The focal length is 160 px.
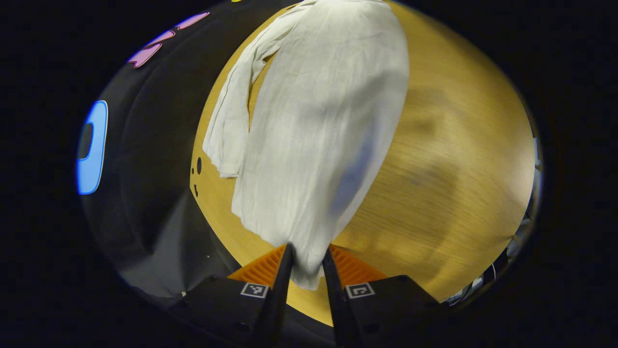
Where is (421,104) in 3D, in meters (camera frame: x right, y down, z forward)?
(0.087, -0.064, 0.082)

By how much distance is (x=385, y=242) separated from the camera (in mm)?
105

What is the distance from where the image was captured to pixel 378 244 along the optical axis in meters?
0.108

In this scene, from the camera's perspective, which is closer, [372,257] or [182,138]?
[372,257]

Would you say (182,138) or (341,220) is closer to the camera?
(341,220)

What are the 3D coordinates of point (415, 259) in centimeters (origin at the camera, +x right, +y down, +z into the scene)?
(8.8, 7.7, 8.7)

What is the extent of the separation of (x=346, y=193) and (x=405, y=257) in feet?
0.273

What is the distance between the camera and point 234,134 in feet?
0.765

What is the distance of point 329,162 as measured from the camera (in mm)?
120

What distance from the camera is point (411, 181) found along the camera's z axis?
0.310ft

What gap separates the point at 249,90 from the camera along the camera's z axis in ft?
0.703

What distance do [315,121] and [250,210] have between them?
0.150 metres

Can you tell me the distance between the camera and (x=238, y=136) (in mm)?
227

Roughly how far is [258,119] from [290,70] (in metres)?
0.085

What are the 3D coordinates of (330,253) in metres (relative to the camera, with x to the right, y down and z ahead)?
(0.017, 0.068, 0.108)

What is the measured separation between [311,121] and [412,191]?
0.107 metres

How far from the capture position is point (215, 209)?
12.33 inches

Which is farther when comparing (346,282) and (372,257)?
(372,257)

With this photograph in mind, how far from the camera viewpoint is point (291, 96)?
0.472 feet

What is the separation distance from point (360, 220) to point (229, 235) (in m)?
0.273

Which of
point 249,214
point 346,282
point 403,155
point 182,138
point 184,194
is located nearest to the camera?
point 346,282

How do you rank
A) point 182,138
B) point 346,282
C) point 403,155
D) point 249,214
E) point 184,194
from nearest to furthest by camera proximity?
point 346,282 < point 403,155 < point 249,214 < point 182,138 < point 184,194

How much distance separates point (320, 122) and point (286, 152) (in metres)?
0.047
